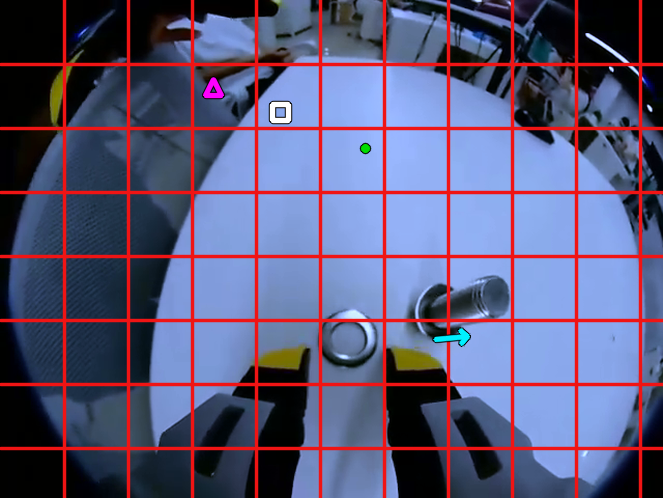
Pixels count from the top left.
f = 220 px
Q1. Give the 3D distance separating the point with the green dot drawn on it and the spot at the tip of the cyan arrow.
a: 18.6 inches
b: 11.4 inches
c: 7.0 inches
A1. c: 7.0 inches

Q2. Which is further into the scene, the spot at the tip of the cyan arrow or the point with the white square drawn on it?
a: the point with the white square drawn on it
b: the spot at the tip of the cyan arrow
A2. a: the point with the white square drawn on it

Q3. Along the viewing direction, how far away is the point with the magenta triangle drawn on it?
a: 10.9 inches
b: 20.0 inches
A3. b: 20.0 inches

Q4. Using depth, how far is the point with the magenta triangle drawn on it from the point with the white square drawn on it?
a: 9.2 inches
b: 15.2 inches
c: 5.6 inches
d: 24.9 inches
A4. d: 24.9 inches

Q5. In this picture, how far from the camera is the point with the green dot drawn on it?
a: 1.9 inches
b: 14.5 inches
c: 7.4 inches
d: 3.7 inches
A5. c: 7.4 inches

